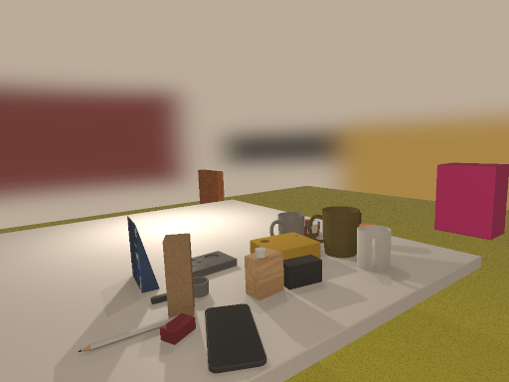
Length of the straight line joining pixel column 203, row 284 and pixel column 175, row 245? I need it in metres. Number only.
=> 0.128
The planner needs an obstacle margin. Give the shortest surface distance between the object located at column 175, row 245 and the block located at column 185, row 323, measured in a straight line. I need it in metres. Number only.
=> 0.022
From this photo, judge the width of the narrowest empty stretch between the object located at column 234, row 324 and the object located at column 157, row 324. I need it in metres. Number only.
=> 0.038
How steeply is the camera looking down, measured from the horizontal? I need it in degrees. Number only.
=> 8
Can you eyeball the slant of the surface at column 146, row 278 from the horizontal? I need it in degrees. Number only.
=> 90
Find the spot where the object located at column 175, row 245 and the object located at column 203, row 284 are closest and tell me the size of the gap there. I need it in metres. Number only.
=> 0.026
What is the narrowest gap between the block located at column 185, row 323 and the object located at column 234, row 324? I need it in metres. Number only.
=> 0.015
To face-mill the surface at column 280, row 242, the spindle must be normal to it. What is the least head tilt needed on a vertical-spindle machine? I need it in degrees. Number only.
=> 0
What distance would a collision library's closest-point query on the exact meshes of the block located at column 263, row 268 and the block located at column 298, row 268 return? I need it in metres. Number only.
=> 0.008
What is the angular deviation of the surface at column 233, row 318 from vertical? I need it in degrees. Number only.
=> 90
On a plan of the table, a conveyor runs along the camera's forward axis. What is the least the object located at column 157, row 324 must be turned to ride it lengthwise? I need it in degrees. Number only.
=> 57
